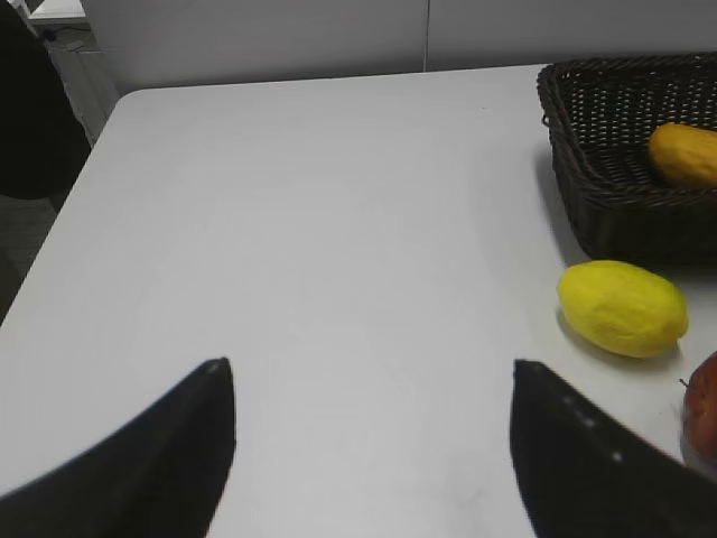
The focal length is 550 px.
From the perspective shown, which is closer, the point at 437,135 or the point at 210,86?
the point at 437,135

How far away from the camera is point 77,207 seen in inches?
23.23

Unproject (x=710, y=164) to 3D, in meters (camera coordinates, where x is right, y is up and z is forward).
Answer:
(0.291, 0.072, 0.460)

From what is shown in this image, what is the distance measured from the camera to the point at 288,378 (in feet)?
1.352

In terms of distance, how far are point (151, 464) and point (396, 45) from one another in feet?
2.360

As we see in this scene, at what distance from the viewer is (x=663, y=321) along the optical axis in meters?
0.365

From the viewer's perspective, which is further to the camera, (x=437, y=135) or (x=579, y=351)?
(x=437, y=135)

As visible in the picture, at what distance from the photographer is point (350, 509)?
0.341 metres

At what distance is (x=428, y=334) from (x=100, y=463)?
0.360 metres

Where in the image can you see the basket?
(594, 168)

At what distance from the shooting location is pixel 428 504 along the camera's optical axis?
0.338 meters

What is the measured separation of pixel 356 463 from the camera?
0.360 m

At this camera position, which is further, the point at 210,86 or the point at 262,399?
the point at 210,86

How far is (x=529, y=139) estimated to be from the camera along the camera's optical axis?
58.3cm

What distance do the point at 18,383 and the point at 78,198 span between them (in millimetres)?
233

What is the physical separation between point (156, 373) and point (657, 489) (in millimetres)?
411

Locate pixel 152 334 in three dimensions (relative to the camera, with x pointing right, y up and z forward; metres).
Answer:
(-0.169, -0.069, 0.456)

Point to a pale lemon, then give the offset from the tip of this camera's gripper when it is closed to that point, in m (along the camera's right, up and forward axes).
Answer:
(622,308), offset (0.174, -0.004, 0.252)

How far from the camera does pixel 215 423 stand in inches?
4.17
